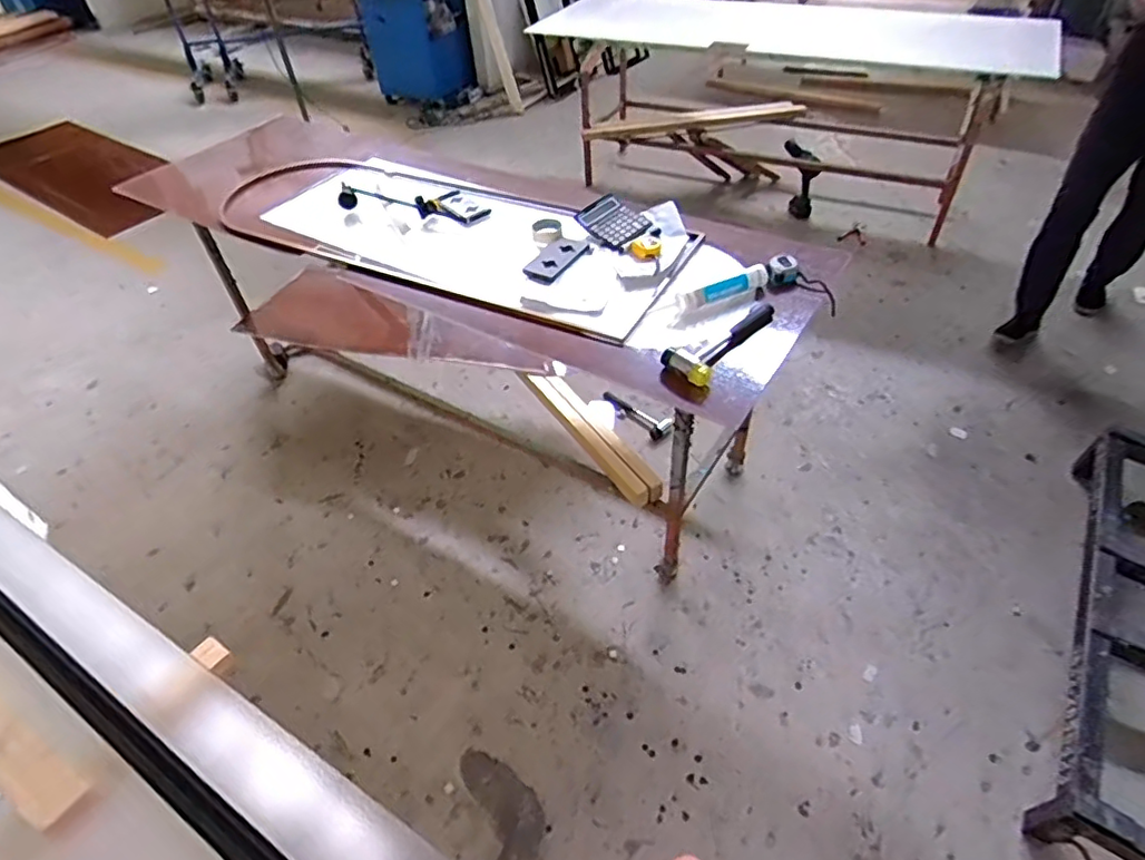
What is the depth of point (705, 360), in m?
1.27
